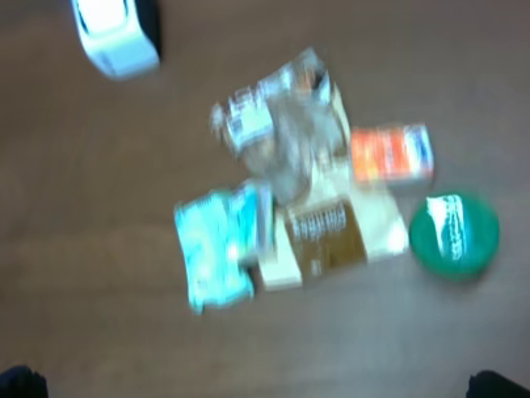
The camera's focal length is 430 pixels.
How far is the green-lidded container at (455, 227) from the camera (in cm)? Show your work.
Physical span ≈ 6.6 cm
Edges: (454, 192), (454, 279)
Apparent span = 279 - 192 = 87 px
Distance = focal length · physical span / apparent span = 430 · 6.6 / 87 = 32.6 cm
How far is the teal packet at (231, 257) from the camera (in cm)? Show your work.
Physical span ≈ 11.9 cm
Edges: (220, 192), (239, 299)
Apparent span = √((239 - 220)² + (299 - 192)²) = 109 px
Distance = focal length · physical span / apparent span = 430 · 11.9 / 109 = 46.9 cm
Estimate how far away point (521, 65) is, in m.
0.407
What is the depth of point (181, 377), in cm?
47.9
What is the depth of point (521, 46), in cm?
41.0
